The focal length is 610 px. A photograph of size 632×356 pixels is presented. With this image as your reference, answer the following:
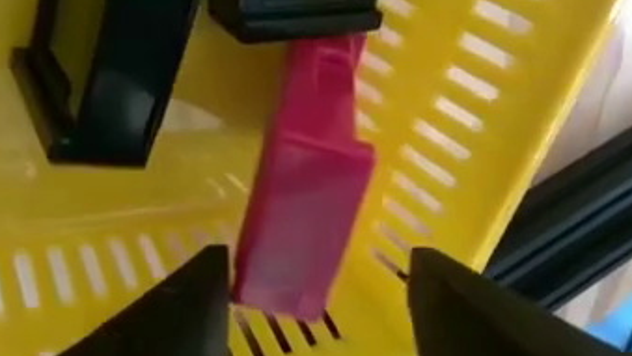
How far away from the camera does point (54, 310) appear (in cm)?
11.6

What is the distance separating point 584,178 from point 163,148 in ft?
0.635

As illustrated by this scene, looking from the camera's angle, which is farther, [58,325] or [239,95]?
[239,95]

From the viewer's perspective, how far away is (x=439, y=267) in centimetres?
9.8

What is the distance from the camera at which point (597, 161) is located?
0.872 ft

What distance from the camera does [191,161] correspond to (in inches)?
5.61

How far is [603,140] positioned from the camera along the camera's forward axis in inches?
10.51

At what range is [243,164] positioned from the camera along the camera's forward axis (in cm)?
15.2

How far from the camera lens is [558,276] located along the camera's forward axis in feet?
0.961

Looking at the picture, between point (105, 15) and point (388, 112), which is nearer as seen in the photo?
point (105, 15)

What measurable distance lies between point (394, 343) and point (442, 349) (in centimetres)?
5.4

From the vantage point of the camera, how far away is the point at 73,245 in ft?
0.424

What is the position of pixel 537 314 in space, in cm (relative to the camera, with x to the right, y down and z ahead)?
(2.9, 1.8, 8.2)

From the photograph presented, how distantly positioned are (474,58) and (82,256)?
0.092m

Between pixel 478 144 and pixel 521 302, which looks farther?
pixel 478 144

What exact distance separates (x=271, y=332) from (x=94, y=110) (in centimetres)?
6.8

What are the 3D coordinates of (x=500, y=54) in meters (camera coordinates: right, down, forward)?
(0.036, -0.024, 0.122)

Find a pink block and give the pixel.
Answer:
[302, 194]
